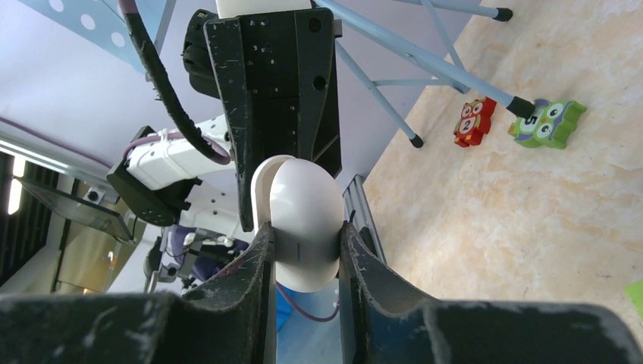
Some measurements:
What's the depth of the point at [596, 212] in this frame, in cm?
28.9 centimeters.
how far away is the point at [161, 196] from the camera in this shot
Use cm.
46.3 centimeters.
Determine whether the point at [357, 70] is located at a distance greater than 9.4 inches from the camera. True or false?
True.
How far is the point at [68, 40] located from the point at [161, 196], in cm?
47.8 centimeters.
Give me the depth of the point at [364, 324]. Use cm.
6.6 centimeters.
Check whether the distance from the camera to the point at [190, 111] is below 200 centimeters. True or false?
True.
